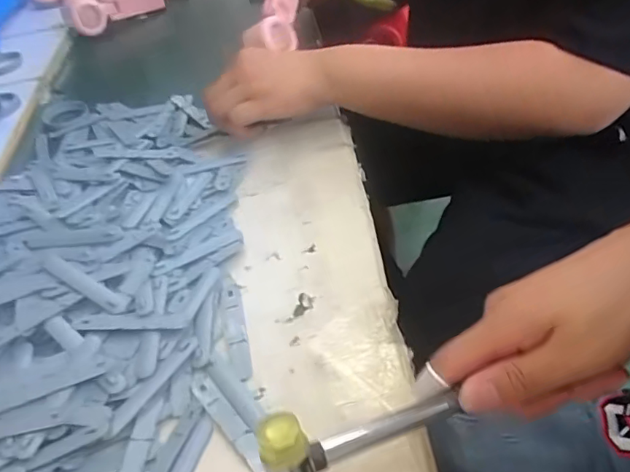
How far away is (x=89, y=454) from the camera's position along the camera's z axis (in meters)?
0.362

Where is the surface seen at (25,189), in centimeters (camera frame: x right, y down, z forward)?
(-32.0, -5.0, 60.2)

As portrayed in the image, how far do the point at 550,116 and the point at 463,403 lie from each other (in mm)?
391

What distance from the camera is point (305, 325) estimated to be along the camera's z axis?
16.71 inches

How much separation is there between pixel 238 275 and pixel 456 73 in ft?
1.002

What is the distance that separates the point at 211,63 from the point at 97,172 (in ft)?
1.918

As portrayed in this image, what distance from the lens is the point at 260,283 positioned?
463 millimetres

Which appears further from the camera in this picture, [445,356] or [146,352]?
[146,352]

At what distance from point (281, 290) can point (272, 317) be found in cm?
2.7

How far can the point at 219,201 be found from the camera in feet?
1.788

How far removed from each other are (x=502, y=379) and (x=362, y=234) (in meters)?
0.237

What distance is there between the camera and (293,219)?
518mm

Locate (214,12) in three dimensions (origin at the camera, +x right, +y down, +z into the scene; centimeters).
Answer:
(-18.3, -40.8, 100.9)

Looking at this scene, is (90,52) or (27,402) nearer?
(27,402)

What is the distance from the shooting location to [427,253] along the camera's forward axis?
790mm

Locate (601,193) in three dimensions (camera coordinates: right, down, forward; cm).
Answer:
(36.9, -5.4, 67.5)

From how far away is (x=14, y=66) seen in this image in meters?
0.865

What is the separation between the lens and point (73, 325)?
1.397 ft

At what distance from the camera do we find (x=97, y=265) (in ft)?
1.548

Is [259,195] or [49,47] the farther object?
[49,47]

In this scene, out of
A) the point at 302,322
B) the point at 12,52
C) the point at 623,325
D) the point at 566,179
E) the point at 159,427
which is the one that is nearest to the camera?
the point at 623,325

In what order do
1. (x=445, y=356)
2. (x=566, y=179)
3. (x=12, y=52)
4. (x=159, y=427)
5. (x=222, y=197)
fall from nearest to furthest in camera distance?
(x=445, y=356)
(x=159, y=427)
(x=222, y=197)
(x=566, y=179)
(x=12, y=52)

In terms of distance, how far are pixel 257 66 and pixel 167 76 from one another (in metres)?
0.577
